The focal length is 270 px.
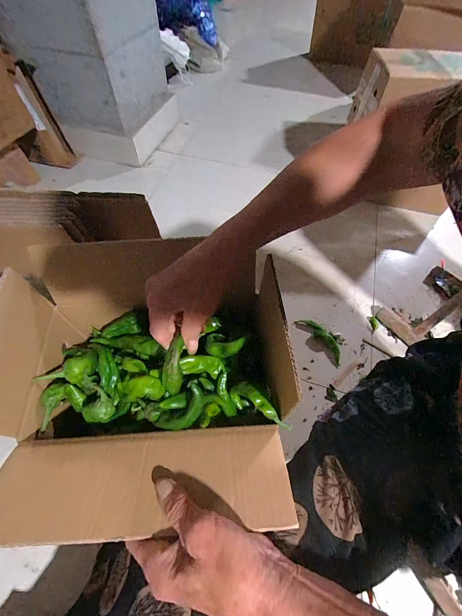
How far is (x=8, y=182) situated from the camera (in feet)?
3.117

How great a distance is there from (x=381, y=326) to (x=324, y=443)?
0.493 metres

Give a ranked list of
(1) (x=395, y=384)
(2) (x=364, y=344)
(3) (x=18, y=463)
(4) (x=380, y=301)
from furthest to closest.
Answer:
(4) (x=380, y=301), (2) (x=364, y=344), (1) (x=395, y=384), (3) (x=18, y=463)

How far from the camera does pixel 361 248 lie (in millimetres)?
913

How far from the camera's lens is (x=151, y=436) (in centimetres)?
30.0

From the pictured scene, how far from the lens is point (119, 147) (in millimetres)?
1132

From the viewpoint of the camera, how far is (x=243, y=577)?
7.34 inches

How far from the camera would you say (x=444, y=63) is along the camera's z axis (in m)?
0.832

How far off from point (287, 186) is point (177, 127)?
4.361 feet

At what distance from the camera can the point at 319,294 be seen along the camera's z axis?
784 mm

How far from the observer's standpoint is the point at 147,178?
1.249 m

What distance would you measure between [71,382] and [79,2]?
3.449 ft

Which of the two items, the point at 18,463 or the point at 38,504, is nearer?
the point at 38,504

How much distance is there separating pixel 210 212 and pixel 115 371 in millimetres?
1199

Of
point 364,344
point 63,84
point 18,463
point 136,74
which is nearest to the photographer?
point 18,463

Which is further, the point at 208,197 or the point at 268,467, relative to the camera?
the point at 208,197

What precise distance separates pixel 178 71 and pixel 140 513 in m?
2.025

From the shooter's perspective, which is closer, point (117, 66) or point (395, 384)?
point (395, 384)

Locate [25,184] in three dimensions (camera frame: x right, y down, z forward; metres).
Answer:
(-0.778, -0.467, 1.031)

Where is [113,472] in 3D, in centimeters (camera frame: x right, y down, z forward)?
(-11.7, 16.5, 27.2)

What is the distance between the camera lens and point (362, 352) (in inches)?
27.37

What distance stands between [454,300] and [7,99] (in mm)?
1484

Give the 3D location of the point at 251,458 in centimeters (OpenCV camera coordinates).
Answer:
(2.1, 15.5, 27.9)
